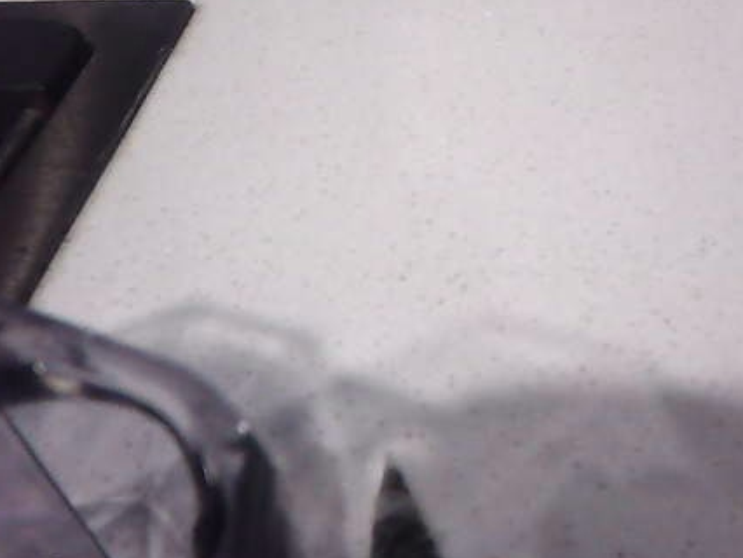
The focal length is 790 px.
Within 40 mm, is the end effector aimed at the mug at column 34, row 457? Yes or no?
no
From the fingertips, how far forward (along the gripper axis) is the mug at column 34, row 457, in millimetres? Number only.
43
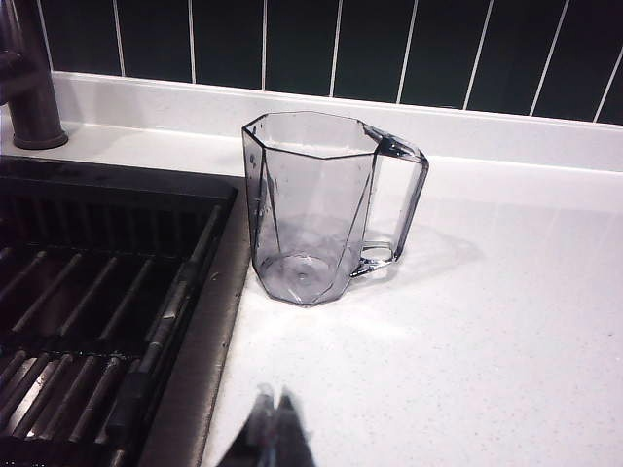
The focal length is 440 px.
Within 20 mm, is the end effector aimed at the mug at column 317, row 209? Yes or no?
no
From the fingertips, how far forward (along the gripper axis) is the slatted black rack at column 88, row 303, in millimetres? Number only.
209
